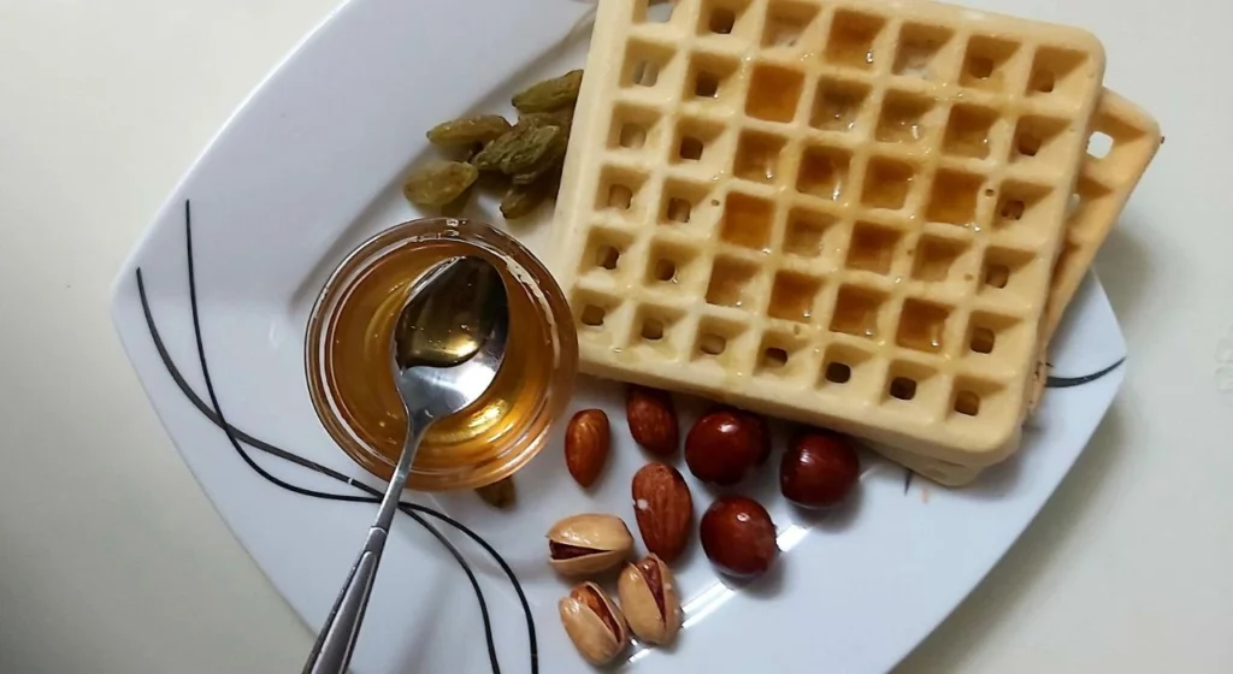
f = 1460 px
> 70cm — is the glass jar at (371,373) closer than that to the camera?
Yes.
